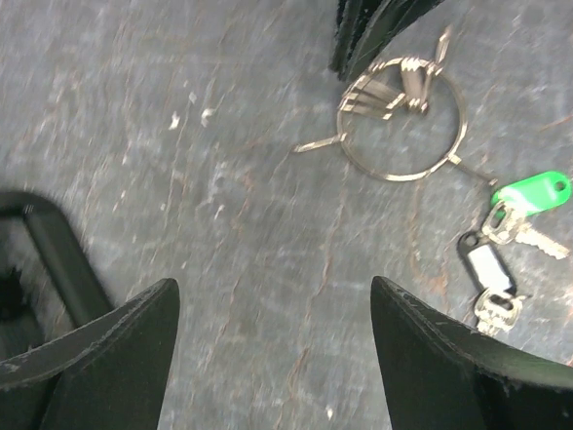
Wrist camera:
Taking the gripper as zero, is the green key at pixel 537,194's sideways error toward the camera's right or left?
right
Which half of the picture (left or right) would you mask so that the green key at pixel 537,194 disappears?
right
